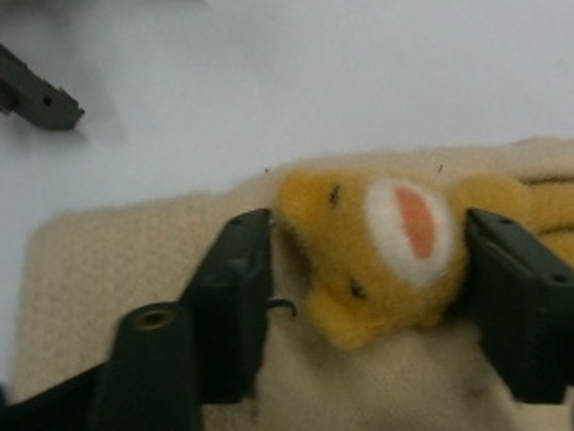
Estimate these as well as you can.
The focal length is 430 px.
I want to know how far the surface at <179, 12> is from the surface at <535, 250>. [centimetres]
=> 19.9 centimetres
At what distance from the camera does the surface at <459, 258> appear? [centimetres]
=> 9.1 centimetres
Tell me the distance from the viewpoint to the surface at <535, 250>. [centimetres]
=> 7.6 centimetres
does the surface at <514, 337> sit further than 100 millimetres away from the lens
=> No
